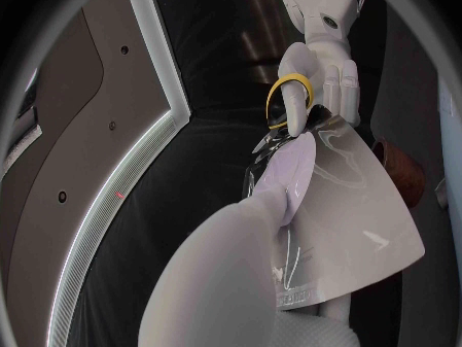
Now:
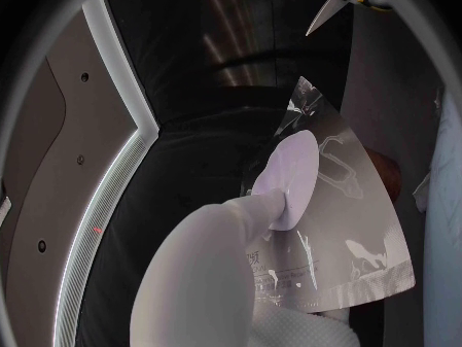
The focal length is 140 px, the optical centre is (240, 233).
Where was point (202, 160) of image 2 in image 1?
[230, 148]
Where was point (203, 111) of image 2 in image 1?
[235, 104]
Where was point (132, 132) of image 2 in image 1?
[164, 111]
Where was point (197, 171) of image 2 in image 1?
[223, 158]
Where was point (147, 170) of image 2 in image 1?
[175, 149]
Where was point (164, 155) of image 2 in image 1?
[193, 139]
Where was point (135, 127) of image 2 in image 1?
[168, 107]
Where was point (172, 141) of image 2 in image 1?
[202, 127]
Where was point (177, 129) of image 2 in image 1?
[208, 116]
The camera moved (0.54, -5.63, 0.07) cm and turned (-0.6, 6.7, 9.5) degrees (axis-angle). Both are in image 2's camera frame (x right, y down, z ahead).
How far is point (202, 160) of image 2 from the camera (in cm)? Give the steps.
In image 1: (230, 148)
Lens distortion: too large to triangulate
Estimated depth ~ 86.5 cm
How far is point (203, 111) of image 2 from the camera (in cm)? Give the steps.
In image 1: (235, 104)
Lens distortion: too large to triangulate
Estimated depth ~ 93.9 cm
